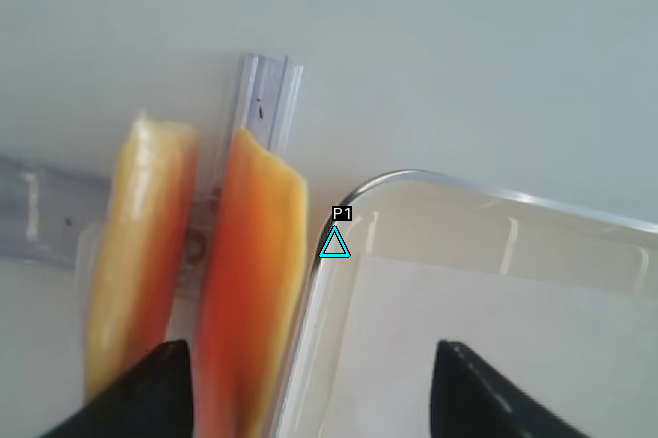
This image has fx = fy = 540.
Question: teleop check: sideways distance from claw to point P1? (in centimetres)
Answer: 1.0 cm to the right.

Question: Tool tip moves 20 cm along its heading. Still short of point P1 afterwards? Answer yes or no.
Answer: No.

